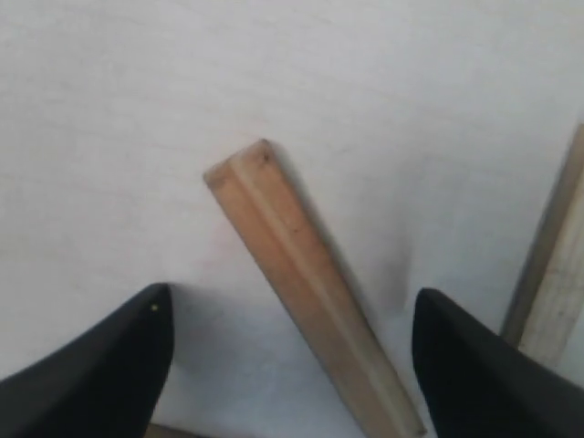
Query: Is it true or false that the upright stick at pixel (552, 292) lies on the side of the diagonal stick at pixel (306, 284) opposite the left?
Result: True
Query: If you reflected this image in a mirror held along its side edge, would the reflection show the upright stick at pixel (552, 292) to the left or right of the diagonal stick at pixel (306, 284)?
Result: Left
